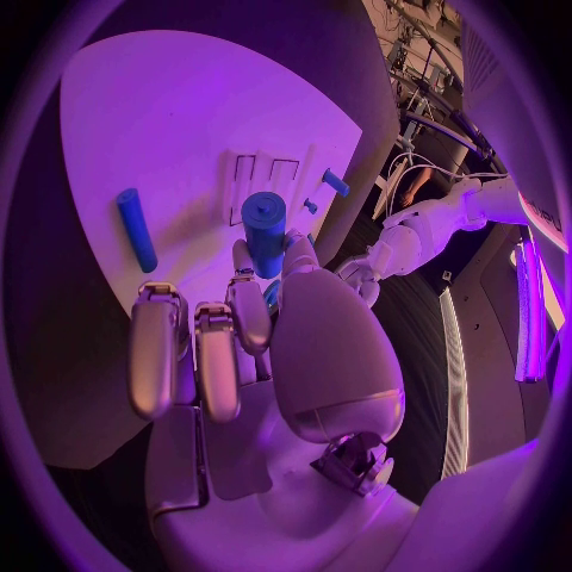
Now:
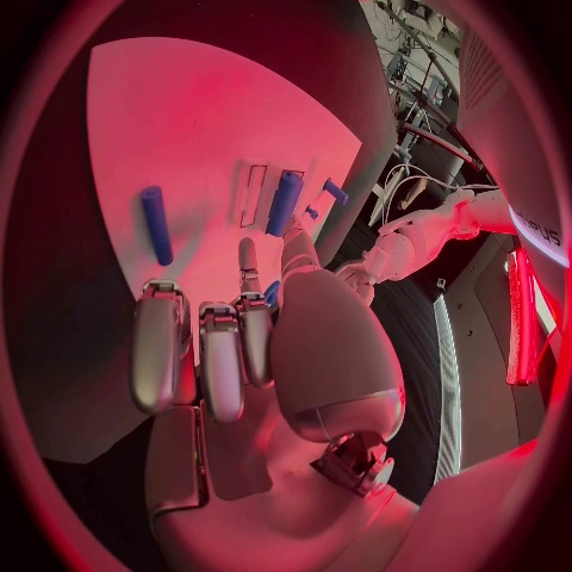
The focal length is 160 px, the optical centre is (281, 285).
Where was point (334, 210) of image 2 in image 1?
[335, 203]
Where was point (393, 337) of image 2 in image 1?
[399, 332]
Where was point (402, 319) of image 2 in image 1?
[408, 314]
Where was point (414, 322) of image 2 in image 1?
[420, 316]
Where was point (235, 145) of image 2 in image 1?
[218, 136]
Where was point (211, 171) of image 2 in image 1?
[192, 166]
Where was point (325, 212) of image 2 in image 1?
[326, 206]
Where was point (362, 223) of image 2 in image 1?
[366, 216]
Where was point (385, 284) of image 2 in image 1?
[391, 279]
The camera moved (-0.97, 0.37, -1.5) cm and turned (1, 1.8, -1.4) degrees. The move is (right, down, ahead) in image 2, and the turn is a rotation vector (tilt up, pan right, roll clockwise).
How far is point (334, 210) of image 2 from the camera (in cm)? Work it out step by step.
In image 1: (335, 203)
Lens distortion: too large to triangulate
Estimated depth ≈ 39.5 cm
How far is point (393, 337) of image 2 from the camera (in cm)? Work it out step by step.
In image 1: (399, 332)
Lens distortion: too large to triangulate
Estimated depth ≈ 134.7 cm
